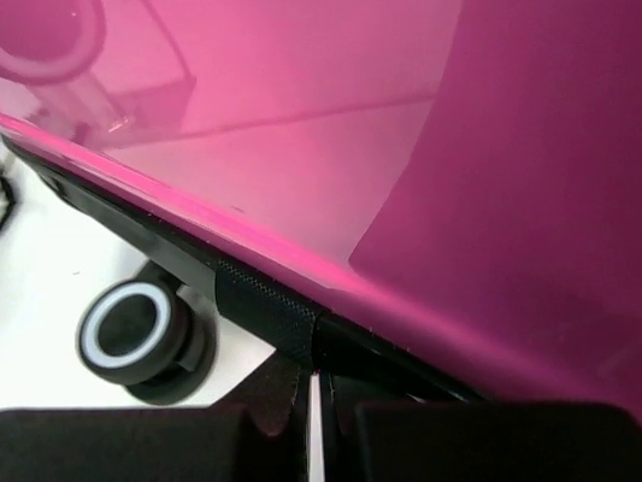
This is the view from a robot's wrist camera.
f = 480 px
- point column 384, row 470 z-depth: 31 millimeters
- depth gap point column 87, row 268 vs point column 160, row 322: 107 millimeters
- shallower of point column 137, row 295 and point column 358, row 335: Point column 358, row 335
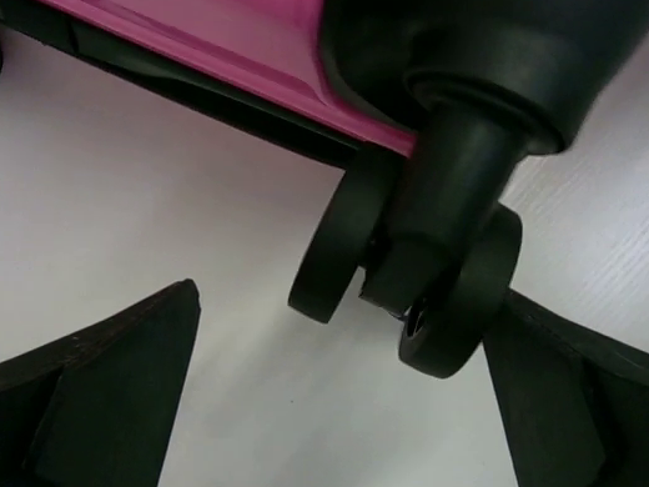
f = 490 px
- point column 4, row 209 z-depth: 337 millimeters
- shallower of point column 538, row 194 and point column 335, row 4: Point column 335, row 4
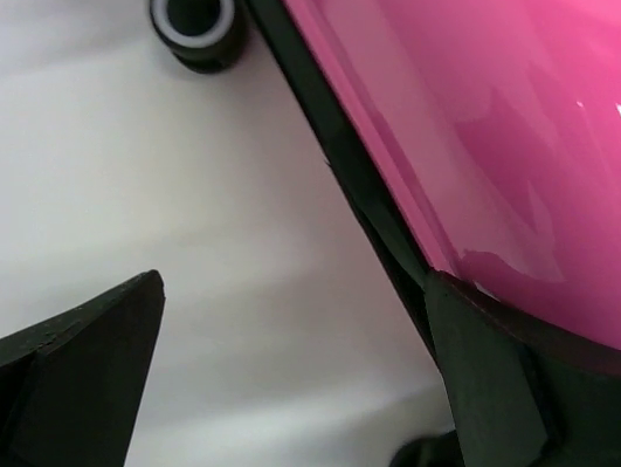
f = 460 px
- point column 339, row 240 z-depth: 305 millimeters
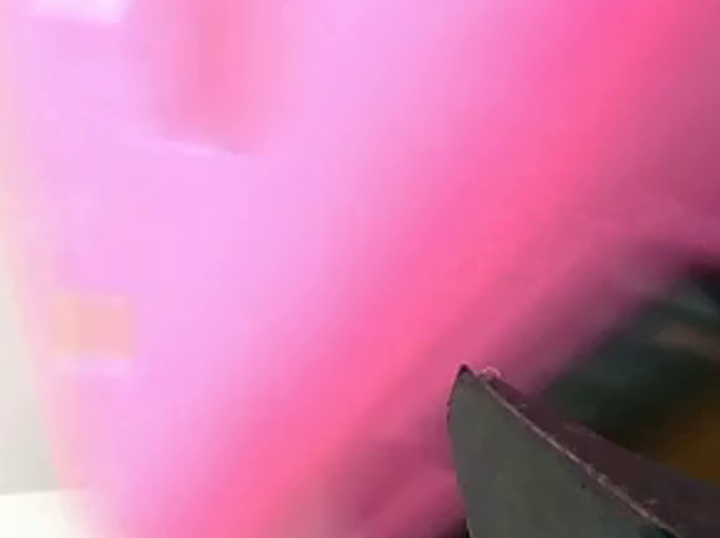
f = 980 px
- point column 644, row 511 z-depth: 95 millimeters
